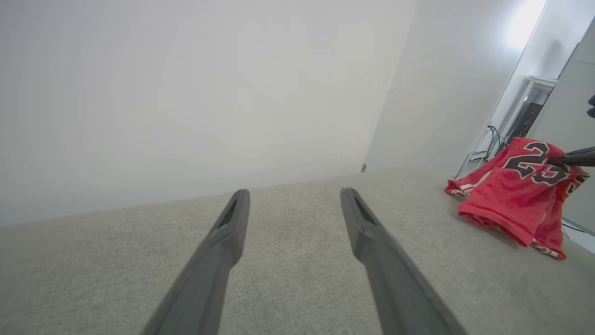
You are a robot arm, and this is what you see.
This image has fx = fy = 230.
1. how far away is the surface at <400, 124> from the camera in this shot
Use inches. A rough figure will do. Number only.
31
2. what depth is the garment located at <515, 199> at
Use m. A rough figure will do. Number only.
0.33
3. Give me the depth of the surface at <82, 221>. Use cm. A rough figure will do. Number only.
25
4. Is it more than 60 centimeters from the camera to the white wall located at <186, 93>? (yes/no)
No
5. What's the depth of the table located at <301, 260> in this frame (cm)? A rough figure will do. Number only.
23
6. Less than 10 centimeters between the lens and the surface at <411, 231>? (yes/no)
No
